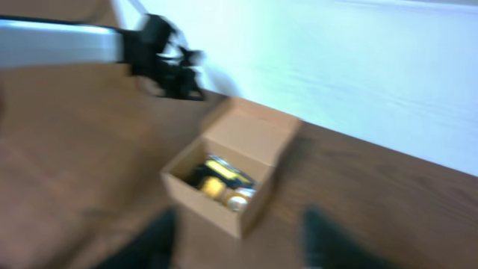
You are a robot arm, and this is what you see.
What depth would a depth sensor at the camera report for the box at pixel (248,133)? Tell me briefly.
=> Looks like 58.7 cm.
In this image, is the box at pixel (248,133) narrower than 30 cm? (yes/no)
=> yes
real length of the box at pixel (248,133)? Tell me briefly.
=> Probably 29.7 cm.
